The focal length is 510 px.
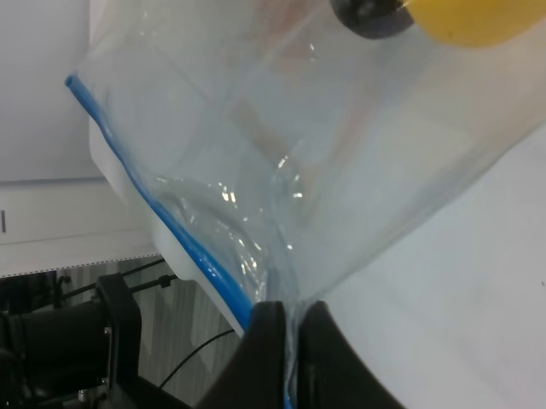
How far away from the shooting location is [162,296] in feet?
8.879

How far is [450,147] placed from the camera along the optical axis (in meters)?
0.247

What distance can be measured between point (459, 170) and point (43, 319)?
492 millimetres

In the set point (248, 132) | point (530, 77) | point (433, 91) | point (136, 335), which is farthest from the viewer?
point (136, 335)

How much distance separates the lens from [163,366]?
9.187 ft

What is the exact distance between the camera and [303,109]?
1.139ft

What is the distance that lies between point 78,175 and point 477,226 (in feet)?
2.920

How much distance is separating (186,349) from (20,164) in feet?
5.639

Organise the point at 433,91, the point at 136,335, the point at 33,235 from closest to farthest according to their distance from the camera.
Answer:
the point at 433,91
the point at 136,335
the point at 33,235

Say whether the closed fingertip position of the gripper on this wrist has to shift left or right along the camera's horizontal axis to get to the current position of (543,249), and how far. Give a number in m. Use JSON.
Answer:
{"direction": "right", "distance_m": 0.106}

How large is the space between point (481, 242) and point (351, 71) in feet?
0.416

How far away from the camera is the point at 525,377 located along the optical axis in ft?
0.310

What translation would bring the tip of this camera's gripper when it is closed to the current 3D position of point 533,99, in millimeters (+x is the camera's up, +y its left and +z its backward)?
(74, -101, -90)

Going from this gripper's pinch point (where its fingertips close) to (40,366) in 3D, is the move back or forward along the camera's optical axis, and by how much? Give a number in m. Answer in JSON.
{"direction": "back", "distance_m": 0.031}

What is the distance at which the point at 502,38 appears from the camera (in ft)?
0.721

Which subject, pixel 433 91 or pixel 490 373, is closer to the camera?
pixel 490 373

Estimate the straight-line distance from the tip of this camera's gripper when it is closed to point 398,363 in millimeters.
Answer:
191

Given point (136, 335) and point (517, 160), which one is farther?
point (136, 335)

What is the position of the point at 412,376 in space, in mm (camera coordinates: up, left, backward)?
(-91, -77, -281)

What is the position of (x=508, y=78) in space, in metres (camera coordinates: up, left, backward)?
(0.054, -0.100, -0.218)

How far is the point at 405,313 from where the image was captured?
28.1 cm

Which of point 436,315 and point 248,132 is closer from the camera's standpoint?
point 436,315

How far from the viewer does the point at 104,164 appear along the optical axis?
83.4 centimetres

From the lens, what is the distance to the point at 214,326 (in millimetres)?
2185

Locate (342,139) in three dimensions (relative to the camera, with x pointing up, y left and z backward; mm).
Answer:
(42, -44, -316)

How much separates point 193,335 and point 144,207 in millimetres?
1843

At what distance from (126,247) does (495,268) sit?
1.303 meters
